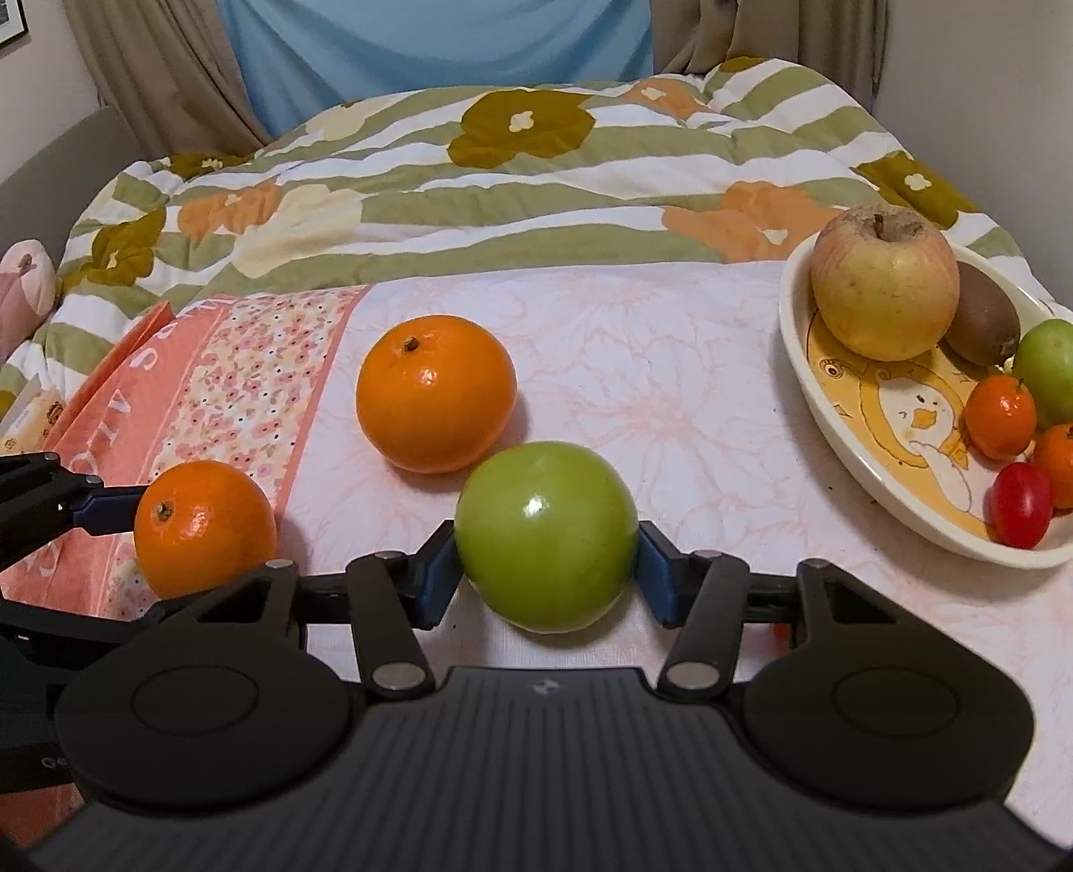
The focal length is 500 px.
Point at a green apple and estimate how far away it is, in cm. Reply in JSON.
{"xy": [547, 536], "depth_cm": 10.8}
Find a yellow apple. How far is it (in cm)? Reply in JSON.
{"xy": [884, 282], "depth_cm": 15.4}
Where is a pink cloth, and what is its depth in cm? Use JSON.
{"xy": [670, 375], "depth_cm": 20.7}
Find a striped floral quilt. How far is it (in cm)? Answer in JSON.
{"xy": [469, 180], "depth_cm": 68.9}
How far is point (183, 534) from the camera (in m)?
0.126
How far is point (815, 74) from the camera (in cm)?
73.8
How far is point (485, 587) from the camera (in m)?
0.116
